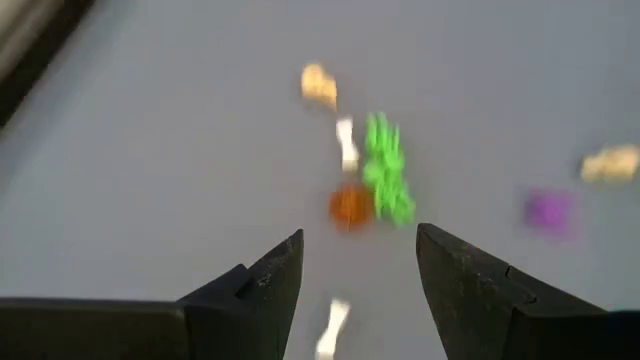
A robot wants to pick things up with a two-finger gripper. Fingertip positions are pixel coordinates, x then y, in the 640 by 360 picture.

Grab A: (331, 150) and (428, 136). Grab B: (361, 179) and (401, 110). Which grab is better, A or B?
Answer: A

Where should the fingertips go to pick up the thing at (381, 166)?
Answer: [[339, 167], [428, 201]]

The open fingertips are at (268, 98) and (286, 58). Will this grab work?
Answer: No

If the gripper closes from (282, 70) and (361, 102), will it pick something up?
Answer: Yes

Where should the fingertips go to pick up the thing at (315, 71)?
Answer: [[309, 113], [330, 62]]

